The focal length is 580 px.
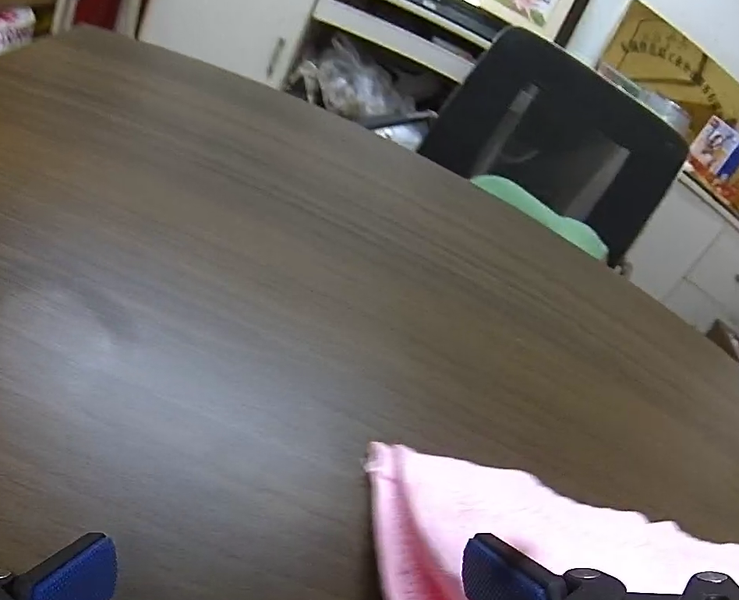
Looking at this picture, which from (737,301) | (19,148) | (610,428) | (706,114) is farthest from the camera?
(706,114)

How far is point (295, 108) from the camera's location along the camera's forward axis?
0.48 m

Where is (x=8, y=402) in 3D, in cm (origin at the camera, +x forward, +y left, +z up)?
(16.3, 11.9, -3.0)

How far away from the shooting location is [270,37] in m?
1.33

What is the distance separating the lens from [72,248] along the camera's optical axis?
0.762 ft

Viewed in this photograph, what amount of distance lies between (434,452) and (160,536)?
123 mm

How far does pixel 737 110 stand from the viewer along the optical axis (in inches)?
68.98

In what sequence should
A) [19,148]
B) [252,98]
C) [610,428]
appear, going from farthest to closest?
[252,98] > [610,428] > [19,148]

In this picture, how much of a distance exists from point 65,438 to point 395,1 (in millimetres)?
1359

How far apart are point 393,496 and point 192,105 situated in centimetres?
32.0

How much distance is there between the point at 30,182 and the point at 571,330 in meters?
0.35

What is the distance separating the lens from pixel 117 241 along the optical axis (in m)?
0.25

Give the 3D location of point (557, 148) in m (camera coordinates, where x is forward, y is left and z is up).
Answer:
(1.058, -0.363, 0.299)

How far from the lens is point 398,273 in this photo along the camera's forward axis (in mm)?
336

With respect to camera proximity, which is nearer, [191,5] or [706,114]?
[191,5]

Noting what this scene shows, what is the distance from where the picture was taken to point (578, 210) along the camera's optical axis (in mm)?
1061

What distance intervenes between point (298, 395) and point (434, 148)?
3.185 ft

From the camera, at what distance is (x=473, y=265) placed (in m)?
0.39

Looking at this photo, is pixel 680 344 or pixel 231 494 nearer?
pixel 231 494

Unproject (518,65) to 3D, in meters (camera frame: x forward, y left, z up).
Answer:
(1.037, -0.294, 0.457)

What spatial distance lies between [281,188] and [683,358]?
389mm

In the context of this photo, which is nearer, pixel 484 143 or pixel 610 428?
pixel 610 428

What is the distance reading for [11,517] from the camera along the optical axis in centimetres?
13.6
